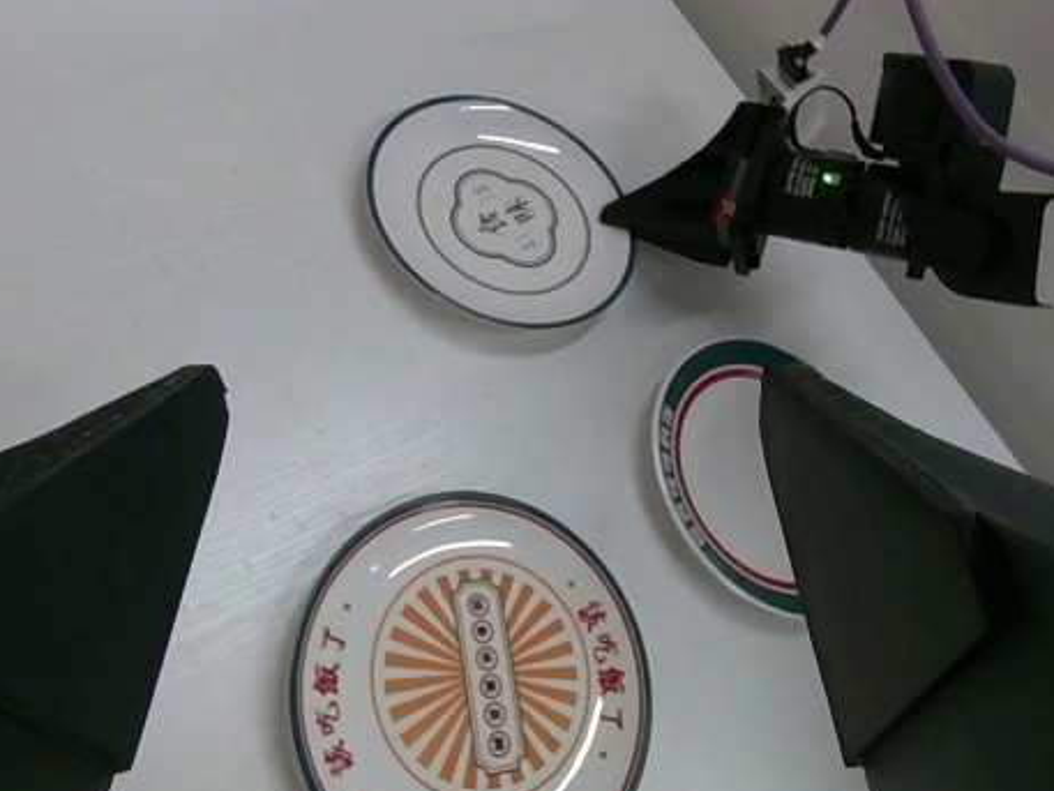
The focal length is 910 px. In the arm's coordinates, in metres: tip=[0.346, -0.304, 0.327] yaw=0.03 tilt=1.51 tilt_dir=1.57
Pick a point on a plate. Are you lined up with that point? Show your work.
Plate: at (471, 663)
Where the gripper would land, going straight down: (221, 711)
Error right in the image ≈ 0.111 m
Error up in the image ≈ 0.029 m
Image right, in the arm's axes = (cos(yaw), sin(yaw)) = (cos(0.03), sin(0.03)) = (1.000, 0.030)
Image up, in the arm's axes = (-sin(yaw), cos(yaw)) = (-0.030, 1.000)
Move = error right * image right + error up * image up = 0.111 * (1.000, 0.030) + 0.029 * (-0.030, 1.000) = (0.110, 0.032) m
Goal = tip + move = (0.346, -0.304) + (0.110, 0.032) = (0.456, -0.272) m
Distance to move = sqrt(0.110^2 + 0.032^2) = 0.115 m
Lined up (within 0.02 m)? 0.115 >= 0.02, so no
